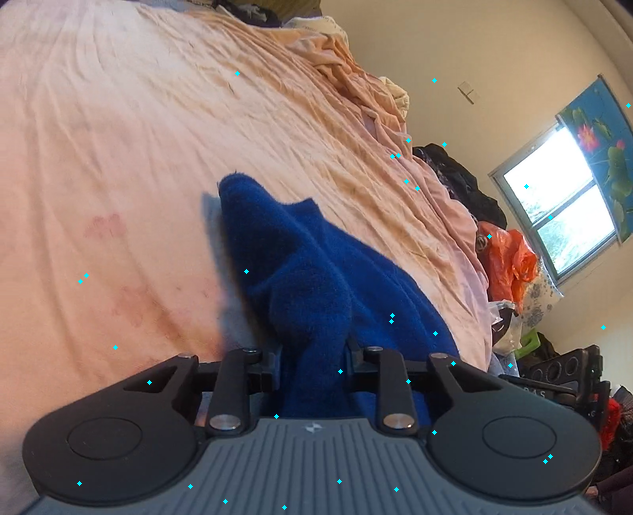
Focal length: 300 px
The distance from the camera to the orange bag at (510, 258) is 82.2 cm.
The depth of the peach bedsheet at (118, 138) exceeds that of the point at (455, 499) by 12.5 cm.
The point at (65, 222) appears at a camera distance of 10.6 cm.
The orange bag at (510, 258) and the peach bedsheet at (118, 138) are 103.4 cm apart.
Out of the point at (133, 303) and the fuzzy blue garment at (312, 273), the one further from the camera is the fuzzy blue garment at (312, 273).
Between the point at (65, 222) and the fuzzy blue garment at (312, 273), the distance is 12.9 cm.
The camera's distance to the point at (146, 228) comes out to 14.4 cm.
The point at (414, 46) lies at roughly 170.7 cm from the camera.
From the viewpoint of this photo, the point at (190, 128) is 23.0 cm away.
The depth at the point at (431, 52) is 168.3 cm.
